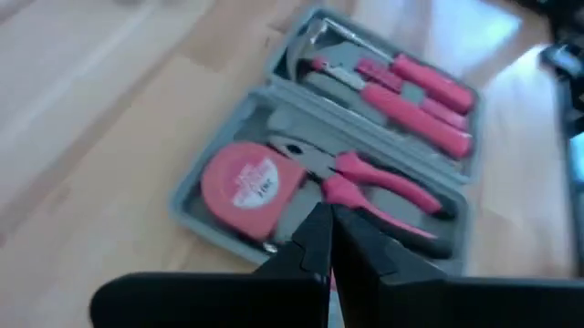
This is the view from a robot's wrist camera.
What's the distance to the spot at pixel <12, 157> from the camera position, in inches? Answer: 7.4
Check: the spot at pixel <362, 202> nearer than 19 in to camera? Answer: Yes
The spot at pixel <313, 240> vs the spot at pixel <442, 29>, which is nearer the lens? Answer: spot at pixel <313, 240>
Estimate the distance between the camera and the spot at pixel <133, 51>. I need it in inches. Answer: 9.6
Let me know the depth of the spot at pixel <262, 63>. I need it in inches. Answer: 10.8
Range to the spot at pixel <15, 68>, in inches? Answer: 8.3
